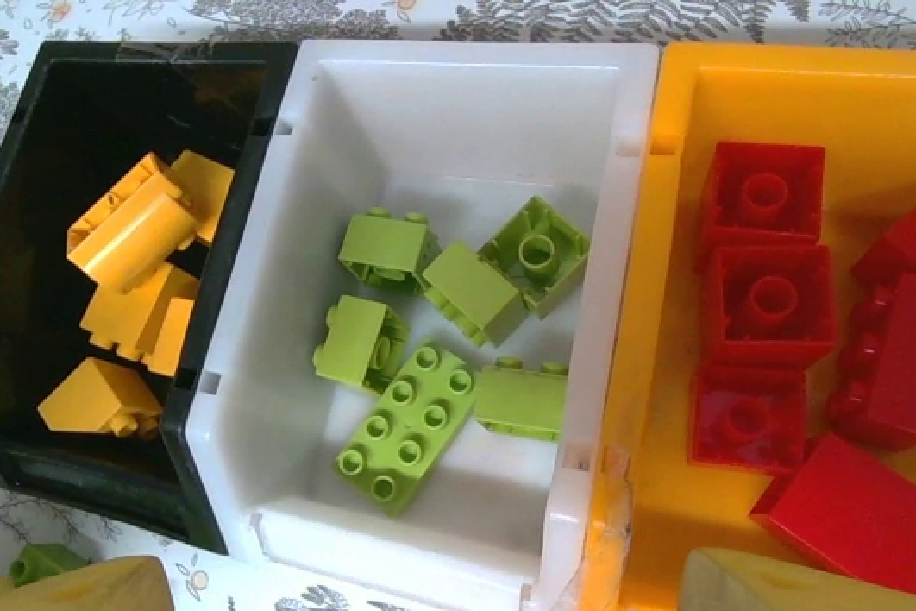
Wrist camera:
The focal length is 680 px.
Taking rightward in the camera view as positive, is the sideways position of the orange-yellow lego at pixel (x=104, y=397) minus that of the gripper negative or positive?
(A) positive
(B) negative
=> (B)
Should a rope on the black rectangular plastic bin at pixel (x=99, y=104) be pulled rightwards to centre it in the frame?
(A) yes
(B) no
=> (A)
